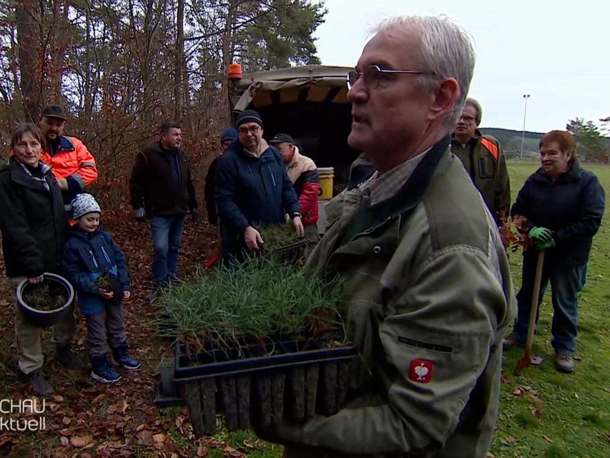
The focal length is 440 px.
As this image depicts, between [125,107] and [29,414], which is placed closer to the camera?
[29,414]

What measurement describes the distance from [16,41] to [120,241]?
3593 mm

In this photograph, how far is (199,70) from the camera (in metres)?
11.7

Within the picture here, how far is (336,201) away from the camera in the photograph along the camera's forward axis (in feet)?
5.29

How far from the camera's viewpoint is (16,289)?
334cm

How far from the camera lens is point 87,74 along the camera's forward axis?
311 inches

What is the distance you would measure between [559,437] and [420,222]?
10.5 ft

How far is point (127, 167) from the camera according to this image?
320 inches

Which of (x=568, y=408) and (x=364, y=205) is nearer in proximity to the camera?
(x=364, y=205)

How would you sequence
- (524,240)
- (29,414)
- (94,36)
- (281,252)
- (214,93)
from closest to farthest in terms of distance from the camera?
(281,252)
(29,414)
(524,240)
(94,36)
(214,93)

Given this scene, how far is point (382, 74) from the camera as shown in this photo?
120cm

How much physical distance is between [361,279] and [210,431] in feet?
1.85

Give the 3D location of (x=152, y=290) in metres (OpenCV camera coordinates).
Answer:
(-2.12, 0.85, 6.02)

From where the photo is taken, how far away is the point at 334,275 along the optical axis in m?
1.35

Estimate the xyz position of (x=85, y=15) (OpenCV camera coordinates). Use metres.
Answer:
(-4.33, -4.20, 8.46)

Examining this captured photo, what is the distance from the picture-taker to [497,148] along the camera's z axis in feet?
14.5

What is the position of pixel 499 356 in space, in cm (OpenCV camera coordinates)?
(52, 34, 124)

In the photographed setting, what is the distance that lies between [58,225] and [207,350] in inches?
124

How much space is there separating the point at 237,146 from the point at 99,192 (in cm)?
427

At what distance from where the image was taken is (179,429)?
134 inches

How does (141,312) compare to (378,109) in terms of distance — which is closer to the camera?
(378,109)

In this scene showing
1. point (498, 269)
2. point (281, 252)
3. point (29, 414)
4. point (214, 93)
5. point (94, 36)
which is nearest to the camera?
point (498, 269)

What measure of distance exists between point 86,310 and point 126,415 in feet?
3.15
